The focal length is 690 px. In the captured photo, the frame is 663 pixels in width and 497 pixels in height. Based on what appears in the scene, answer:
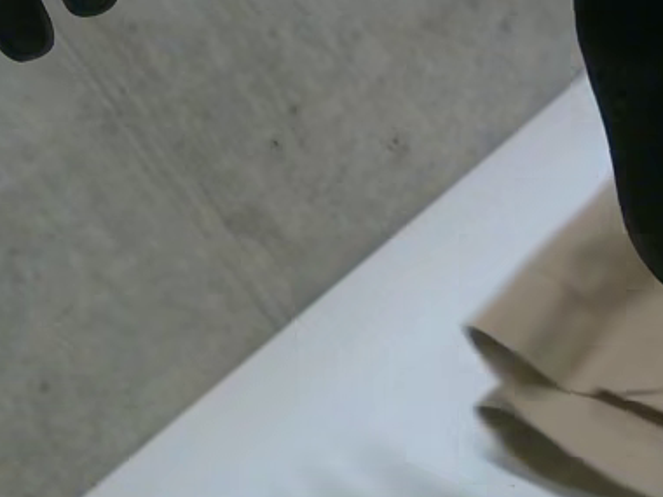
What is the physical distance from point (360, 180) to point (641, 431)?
46.0cm

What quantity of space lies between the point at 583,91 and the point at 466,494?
56.9 cm

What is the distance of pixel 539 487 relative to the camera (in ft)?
0.971

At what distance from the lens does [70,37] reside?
0.599 m

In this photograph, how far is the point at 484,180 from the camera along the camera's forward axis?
0.702m

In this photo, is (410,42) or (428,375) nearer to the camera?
(428,375)

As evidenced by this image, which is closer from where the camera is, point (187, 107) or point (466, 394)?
point (466, 394)

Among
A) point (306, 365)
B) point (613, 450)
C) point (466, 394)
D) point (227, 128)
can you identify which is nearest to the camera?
point (613, 450)

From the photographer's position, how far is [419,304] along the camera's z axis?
0.525 meters

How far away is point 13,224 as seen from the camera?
584 mm

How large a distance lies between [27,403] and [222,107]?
32.4 cm

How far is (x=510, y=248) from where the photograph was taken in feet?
1.667

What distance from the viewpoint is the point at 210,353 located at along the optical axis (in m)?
0.655

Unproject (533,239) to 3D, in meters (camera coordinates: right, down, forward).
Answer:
(0.143, -0.007, 0.497)

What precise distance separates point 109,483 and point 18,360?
0.442 ft

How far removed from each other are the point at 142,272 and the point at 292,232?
15.2 cm

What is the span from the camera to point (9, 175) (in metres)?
0.581

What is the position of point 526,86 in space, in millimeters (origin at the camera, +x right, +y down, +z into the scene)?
(224, -188, 795)

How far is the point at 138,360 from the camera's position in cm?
62.9

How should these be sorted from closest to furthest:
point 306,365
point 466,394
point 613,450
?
point 613,450 → point 466,394 → point 306,365

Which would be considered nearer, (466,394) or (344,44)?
(466,394)

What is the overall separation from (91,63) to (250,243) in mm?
224

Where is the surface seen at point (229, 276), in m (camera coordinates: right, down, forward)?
(-0.099, 0.026, 0.661)
